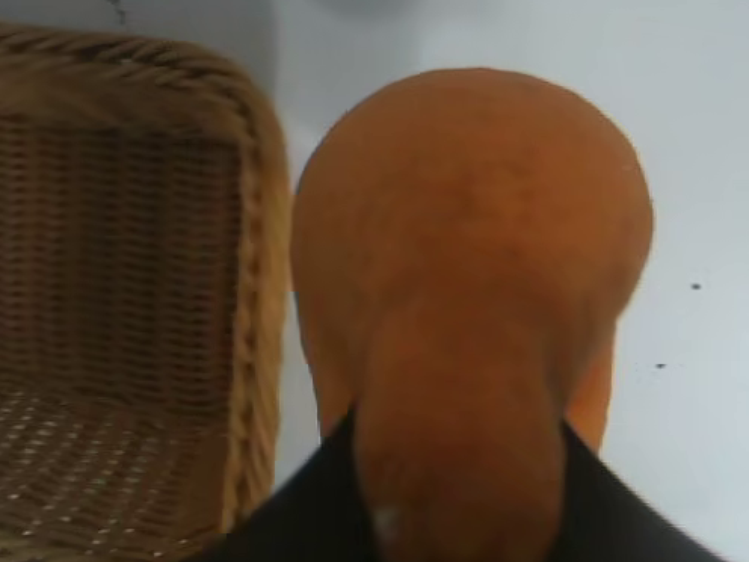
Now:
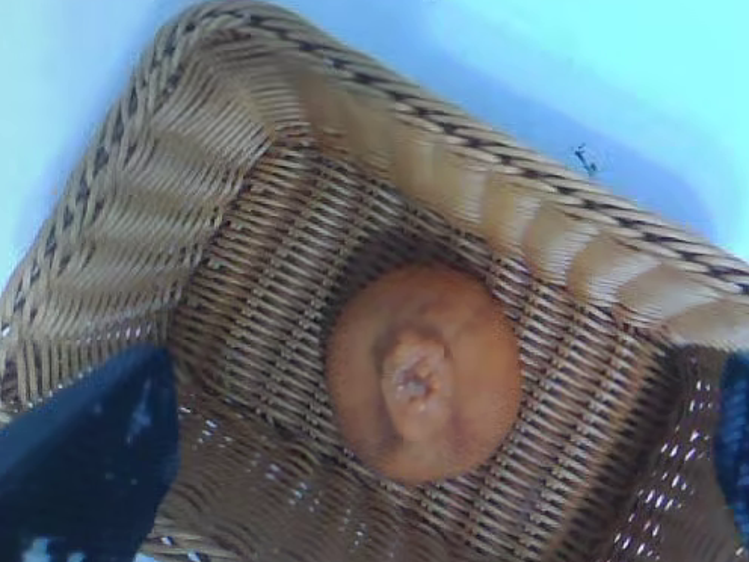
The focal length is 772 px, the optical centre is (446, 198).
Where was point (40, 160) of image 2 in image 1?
out of view
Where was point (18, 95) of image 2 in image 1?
out of view
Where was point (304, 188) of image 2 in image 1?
out of view
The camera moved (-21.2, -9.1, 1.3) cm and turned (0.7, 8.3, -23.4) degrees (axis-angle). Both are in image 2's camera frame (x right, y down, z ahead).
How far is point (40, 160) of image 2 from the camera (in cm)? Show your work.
Same point in image 1: out of view, so can't triangulate
Depth ≈ 29.0 cm
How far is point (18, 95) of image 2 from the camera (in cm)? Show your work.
Same point in image 1: out of view, so can't triangulate
Depth ≈ 28.9 cm
